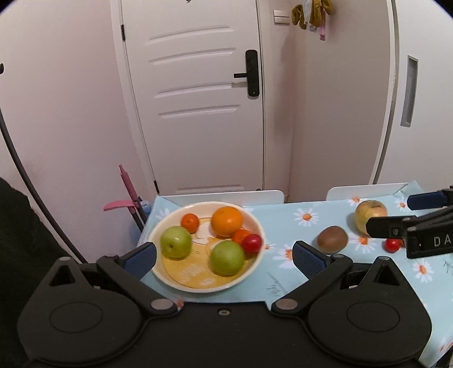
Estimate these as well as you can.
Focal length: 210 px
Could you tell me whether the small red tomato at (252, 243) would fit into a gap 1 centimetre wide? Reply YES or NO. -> NO
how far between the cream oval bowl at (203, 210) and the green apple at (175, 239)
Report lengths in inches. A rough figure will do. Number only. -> 4
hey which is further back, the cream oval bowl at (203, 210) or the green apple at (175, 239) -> cream oval bowl
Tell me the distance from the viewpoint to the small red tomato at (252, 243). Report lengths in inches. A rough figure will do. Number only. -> 12
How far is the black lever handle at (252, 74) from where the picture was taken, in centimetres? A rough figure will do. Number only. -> 100
